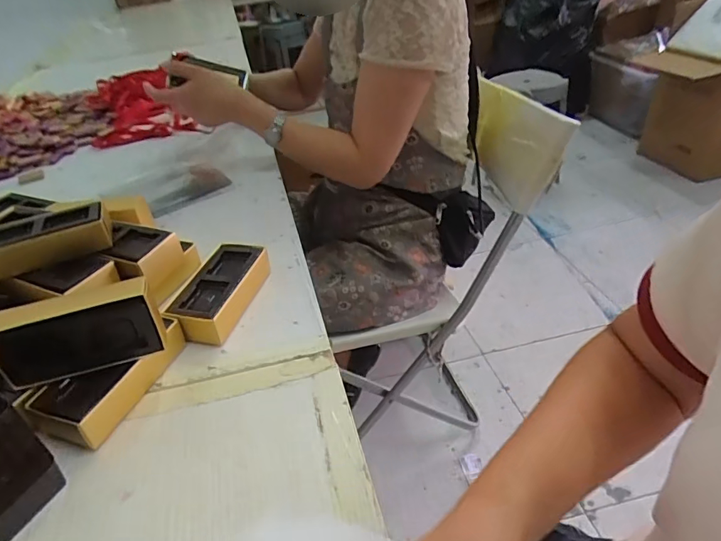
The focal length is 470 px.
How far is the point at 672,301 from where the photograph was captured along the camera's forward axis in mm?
295

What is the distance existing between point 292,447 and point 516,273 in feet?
4.463

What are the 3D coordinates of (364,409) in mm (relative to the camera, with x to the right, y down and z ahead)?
(7, 305, 1037)

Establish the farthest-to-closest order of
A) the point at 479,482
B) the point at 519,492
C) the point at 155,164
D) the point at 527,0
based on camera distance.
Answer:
1. the point at 527,0
2. the point at 155,164
3. the point at 479,482
4. the point at 519,492

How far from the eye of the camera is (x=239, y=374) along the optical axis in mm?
386

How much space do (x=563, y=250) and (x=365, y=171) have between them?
1.202 m

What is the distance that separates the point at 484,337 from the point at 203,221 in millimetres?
1058

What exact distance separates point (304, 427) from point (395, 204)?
1.750 ft

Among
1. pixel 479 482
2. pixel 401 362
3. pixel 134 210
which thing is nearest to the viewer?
pixel 479 482

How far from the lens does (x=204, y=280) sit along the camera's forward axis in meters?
0.440

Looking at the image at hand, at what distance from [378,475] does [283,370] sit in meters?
0.781

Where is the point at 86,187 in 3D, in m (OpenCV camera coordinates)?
(-0.436, -0.131, 0.718)

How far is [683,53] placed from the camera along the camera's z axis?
1843mm

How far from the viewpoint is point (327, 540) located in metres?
0.277

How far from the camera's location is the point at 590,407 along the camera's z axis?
0.968ft

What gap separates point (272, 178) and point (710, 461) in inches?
22.75

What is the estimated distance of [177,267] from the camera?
0.469 metres

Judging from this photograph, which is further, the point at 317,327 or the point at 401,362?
the point at 401,362

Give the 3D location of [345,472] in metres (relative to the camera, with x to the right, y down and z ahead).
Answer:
(-0.010, 0.135, 0.316)

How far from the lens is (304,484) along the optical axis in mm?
309

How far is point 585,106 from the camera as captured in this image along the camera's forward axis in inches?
100.31

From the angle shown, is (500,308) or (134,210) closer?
(134,210)

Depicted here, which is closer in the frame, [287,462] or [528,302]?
[287,462]
